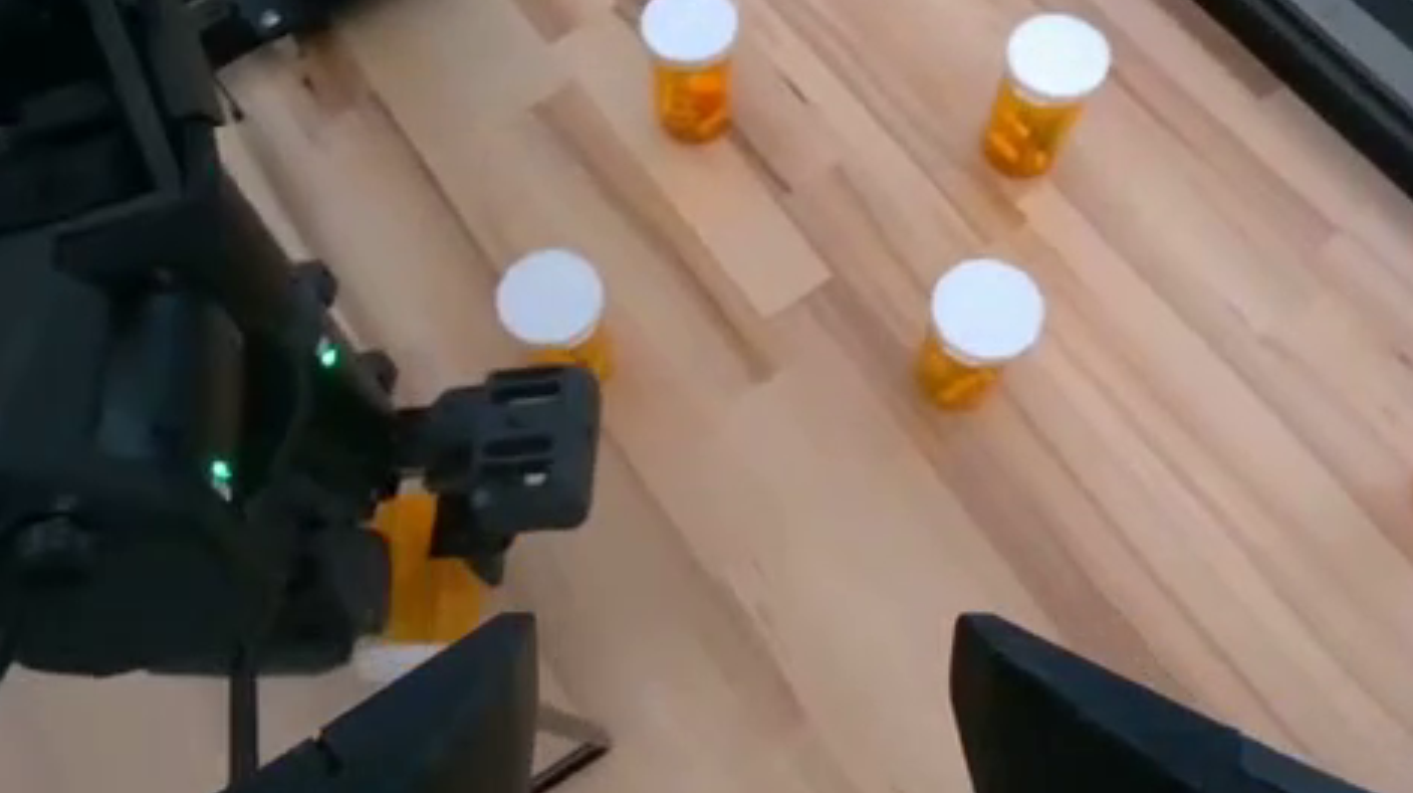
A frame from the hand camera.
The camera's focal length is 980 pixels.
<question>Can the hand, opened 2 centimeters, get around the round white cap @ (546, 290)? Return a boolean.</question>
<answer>false</answer>
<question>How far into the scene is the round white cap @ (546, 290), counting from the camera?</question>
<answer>41.7 centimeters</answer>
